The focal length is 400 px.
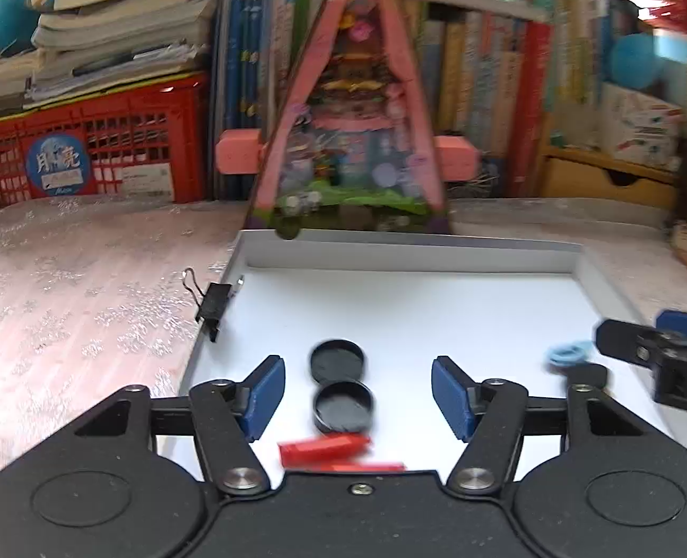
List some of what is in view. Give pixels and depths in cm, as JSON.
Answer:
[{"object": "shallow white tray", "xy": [417, 252], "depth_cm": 31.2}, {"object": "pink triangular toy house", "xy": [350, 146], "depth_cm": 30.3}, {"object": "red basket", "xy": [88, 151], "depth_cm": 35.2}, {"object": "black binder clip", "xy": [214, 303], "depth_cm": 22.5}, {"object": "red clip", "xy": [324, 451], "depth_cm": 17.6}]

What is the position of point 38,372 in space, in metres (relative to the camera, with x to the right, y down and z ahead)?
(-0.205, 0.064, 0.202)

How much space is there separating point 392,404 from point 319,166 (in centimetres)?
19.3

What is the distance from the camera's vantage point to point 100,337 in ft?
0.77

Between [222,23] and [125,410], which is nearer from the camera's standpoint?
[125,410]

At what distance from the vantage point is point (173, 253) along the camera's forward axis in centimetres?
31.9

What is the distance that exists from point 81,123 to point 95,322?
0.766 feet

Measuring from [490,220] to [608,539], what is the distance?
39.5 centimetres

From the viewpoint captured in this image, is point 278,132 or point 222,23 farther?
point 222,23

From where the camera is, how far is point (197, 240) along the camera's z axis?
0.34 metres

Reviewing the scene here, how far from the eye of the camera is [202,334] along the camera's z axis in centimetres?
21.3

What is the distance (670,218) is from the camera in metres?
0.41

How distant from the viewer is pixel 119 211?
14.31 inches

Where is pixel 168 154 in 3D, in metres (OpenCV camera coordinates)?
(-0.180, -0.126, 0.363)

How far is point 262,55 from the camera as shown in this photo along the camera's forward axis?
33.2cm

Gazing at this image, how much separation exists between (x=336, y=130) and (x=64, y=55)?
298 mm

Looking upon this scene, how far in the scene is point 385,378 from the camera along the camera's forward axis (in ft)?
0.76

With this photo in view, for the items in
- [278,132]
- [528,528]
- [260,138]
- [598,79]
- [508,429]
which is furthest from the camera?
[598,79]
